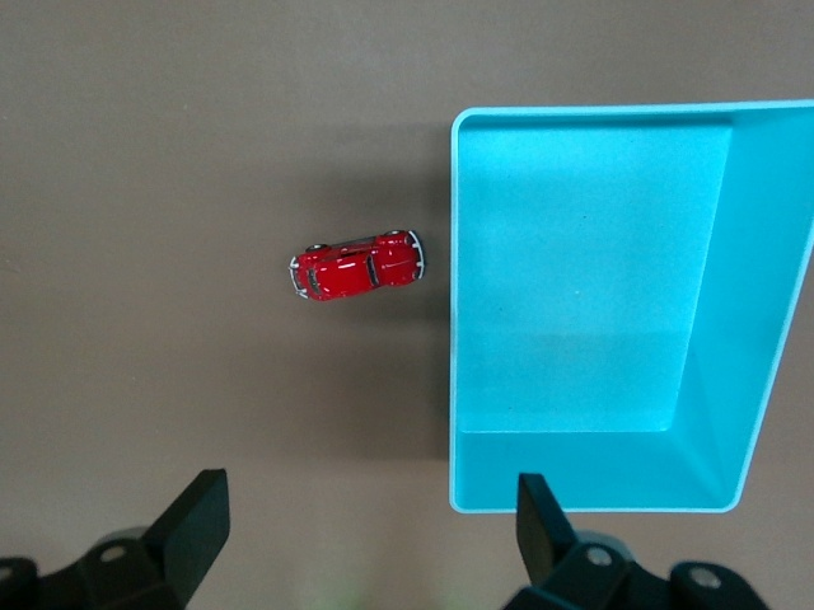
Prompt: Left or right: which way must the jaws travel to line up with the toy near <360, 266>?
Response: Left.

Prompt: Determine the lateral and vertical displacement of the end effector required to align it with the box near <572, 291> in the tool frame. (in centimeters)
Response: Right: 16 centimeters, then up: 4 centimeters.

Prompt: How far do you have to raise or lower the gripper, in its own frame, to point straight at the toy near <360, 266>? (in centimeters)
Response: Up: 6 centimeters.

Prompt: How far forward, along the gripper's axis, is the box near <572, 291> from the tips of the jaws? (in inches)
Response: 11 inches.

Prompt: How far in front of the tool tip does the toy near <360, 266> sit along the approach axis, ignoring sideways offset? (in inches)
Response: 10 inches.

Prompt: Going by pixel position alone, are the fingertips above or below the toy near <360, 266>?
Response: Below.

